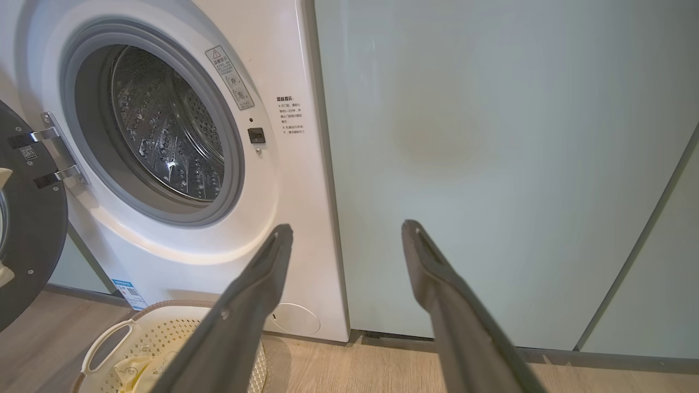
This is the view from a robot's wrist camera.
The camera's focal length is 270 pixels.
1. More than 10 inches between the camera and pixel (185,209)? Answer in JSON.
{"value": true}
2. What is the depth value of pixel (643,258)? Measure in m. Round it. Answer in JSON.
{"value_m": 0.35}
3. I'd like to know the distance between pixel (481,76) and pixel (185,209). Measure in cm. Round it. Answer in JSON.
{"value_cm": 52}
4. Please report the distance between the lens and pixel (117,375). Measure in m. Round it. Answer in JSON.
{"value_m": 0.47}
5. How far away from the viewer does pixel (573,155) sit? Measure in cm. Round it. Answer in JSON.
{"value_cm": 30}
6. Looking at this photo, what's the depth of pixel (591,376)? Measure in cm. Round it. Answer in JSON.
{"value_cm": 50}
